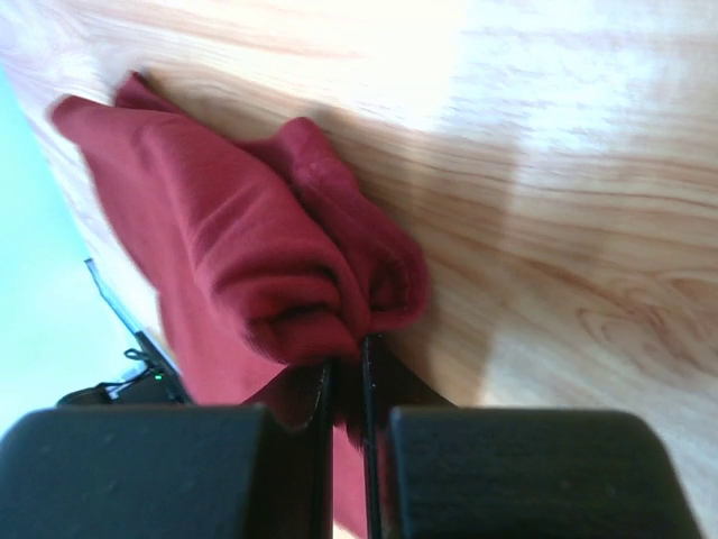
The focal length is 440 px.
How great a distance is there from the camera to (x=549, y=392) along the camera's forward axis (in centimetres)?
11.9

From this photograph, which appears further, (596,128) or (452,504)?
(596,128)

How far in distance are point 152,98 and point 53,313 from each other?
2.246 feet

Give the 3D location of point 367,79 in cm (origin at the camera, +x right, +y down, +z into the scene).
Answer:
(0.4, -5.1, 11.7)

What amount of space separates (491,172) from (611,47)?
0.03m

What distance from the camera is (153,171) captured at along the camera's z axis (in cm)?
19.1

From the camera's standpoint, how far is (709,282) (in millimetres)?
79

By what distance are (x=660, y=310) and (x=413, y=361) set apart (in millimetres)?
87

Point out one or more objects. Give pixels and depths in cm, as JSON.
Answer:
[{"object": "red cloth", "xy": [258, 258], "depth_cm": 12.5}]

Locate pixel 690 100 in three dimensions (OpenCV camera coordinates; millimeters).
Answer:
(55, -27, 70)

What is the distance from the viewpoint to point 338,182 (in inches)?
5.11

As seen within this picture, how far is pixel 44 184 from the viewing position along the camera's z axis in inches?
25.15

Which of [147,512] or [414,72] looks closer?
[147,512]

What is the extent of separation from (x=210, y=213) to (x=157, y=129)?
0.06 meters

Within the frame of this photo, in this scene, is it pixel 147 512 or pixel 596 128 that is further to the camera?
pixel 596 128

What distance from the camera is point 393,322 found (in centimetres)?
13.3

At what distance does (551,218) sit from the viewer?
9.6cm

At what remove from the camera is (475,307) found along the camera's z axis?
0.411 ft
